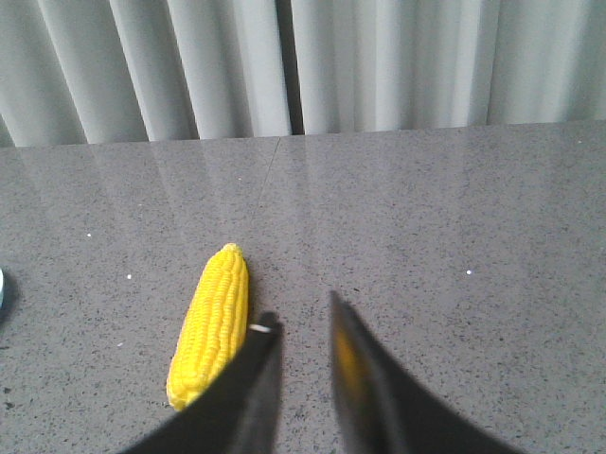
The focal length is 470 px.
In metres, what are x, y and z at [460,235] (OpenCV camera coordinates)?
(0.167, 0.021, 0.485)

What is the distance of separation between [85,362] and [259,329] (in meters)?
0.345

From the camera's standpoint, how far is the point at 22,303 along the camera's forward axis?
1.509 ft

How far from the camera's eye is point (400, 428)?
0.215ft

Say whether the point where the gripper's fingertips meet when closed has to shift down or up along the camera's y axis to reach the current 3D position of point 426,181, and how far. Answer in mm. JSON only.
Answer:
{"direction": "up", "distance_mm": 76}

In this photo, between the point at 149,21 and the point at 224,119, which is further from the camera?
the point at 224,119

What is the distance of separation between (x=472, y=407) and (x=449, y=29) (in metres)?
0.514

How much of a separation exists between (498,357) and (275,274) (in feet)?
0.692

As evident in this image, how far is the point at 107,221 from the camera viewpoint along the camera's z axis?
0.577 m

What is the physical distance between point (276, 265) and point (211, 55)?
0.394 m

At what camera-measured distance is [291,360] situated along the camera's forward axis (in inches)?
14.66

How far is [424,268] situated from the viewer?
1.471 ft

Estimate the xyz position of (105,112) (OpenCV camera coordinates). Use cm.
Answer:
(-31.9, -17.1, 77.2)

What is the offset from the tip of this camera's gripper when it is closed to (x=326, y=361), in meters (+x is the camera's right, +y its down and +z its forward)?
(0.018, 0.083, 0.252)

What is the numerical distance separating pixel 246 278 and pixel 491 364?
0.211 m

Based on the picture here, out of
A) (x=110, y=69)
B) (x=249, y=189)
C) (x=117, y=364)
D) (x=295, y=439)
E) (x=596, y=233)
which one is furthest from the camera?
(x=110, y=69)

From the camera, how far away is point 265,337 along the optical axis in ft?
0.316

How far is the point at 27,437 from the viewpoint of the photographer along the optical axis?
1.103 feet

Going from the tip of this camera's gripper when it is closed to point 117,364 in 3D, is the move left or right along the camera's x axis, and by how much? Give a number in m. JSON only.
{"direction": "left", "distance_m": 0.152}

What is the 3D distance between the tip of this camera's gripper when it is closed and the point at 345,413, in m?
0.025

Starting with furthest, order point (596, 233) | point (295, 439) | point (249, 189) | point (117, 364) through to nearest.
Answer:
1. point (249, 189)
2. point (596, 233)
3. point (117, 364)
4. point (295, 439)

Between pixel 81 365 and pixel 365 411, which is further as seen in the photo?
pixel 81 365

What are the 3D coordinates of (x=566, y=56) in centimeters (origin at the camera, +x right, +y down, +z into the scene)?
(36.3, -21.7, 63.9)

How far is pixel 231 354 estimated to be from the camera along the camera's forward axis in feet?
1.098

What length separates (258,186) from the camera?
61.7cm

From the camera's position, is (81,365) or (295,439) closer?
(295,439)

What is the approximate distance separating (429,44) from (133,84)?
1.526 ft
